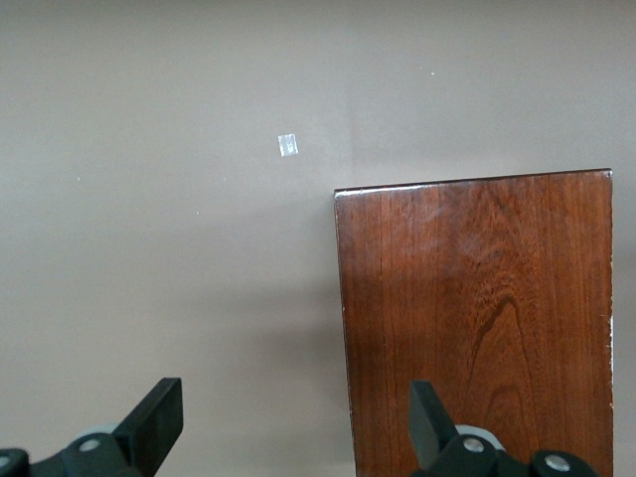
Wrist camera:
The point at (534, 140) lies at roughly 22 in from the camera.
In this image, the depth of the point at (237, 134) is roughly 22 in.
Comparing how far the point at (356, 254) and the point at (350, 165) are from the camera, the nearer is the point at (356, 254).
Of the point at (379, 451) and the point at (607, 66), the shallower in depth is the point at (379, 451).
